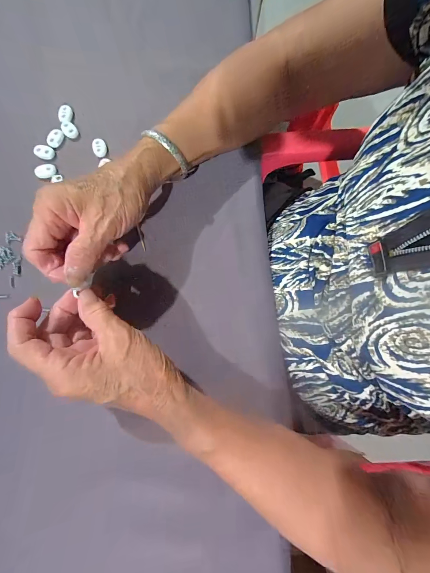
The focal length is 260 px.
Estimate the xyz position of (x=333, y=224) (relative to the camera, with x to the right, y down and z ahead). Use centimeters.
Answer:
(11.4, -6.0, 25.1)

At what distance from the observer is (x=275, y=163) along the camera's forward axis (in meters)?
0.364

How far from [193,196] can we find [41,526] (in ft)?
5.187

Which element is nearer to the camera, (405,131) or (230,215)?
(405,131)

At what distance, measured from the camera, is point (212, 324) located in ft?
0.915

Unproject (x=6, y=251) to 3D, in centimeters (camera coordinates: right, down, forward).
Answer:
(-22.3, -3.7, 27.8)

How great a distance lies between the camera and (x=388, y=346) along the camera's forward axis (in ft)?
0.619

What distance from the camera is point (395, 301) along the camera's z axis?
184mm

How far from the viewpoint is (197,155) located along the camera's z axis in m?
0.261

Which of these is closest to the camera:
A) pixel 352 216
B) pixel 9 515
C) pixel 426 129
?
pixel 426 129

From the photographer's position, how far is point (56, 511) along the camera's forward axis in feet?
3.888

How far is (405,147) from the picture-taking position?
0.190 meters

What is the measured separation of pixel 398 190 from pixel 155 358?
0.710ft

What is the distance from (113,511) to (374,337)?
1526 mm

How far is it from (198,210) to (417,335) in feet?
0.756

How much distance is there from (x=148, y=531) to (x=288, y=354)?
1317 mm

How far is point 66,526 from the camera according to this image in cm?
112.6

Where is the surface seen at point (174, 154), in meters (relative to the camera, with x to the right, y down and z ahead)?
(-0.037, -0.120, 0.237)

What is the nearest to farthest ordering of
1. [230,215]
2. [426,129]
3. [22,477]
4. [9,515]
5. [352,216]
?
[426,129]
[352,216]
[230,215]
[9,515]
[22,477]

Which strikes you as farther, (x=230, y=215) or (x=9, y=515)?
(x=9, y=515)

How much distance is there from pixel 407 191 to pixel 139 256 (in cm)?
24.2

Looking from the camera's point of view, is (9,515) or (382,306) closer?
(382,306)

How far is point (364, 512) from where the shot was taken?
192mm
